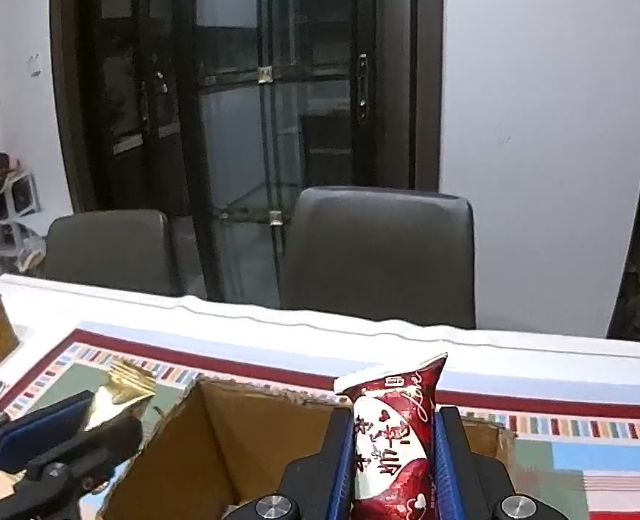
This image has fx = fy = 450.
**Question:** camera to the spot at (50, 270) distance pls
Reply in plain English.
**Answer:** The spot at (50, 270) appears at a camera distance of 93 cm.

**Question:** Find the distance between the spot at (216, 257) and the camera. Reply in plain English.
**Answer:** From the viewpoint of this photo, the spot at (216, 257) is 181 cm away.

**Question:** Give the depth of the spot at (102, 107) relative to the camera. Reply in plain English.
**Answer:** Relative to the camera, the spot at (102, 107) sits at a depth of 184 cm.

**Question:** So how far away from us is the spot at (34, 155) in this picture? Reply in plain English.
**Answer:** The scene depth at the spot at (34, 155) is 182 cm.

